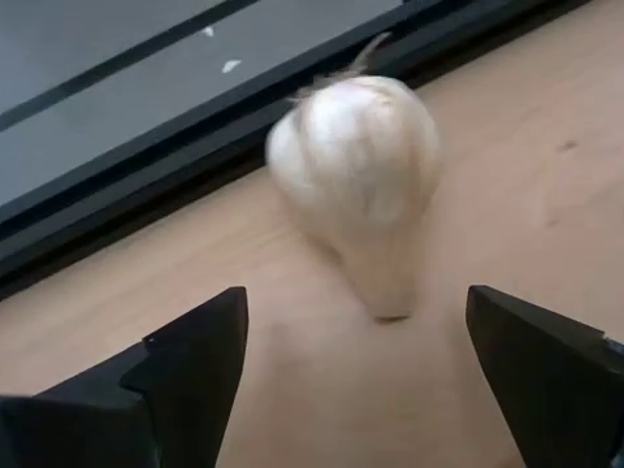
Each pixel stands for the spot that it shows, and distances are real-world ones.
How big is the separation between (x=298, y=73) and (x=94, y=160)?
0.071 meters

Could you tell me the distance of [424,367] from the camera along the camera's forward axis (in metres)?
0.115

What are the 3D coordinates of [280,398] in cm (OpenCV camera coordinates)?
(-0.9, 4.7, 11.9)

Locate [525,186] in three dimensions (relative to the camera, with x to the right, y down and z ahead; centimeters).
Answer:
(6.6, -1.5, 12.9)

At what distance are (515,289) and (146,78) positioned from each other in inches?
6.08

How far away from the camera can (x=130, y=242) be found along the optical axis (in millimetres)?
144

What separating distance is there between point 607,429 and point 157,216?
13.2cm

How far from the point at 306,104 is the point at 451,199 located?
0.058 m

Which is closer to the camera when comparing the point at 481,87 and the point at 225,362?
the point at 225,362

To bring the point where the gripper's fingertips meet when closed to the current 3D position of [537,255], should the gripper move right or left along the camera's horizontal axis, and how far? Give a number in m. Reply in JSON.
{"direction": "right", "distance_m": 0.054}

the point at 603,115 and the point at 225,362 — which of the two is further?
the point at 603,115

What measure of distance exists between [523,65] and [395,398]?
0.387ft

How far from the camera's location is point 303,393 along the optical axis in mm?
118

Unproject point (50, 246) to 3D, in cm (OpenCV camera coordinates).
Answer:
(-8.4, 0.4, 13.4)

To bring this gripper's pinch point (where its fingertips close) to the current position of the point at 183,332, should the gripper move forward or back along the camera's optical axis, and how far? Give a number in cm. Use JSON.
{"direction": "back", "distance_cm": 3.1}

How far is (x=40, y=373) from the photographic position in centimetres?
13.3

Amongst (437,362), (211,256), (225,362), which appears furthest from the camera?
(211,256)

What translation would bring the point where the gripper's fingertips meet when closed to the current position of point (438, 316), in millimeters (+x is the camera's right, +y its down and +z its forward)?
(25, 3, 10)

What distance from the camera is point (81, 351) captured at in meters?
0.133

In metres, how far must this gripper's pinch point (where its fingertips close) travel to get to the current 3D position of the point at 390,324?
0.017

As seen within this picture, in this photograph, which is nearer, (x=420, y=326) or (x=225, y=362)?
(x=225, y=362)

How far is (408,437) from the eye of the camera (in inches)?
4.33

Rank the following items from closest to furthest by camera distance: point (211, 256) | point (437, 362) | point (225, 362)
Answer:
point (225, 362)
point (437, 362)
point (211, 256)

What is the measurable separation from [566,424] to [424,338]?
5.0cm

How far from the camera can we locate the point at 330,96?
97 millimetres

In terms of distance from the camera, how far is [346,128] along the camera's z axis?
95mm

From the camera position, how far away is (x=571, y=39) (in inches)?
5.67
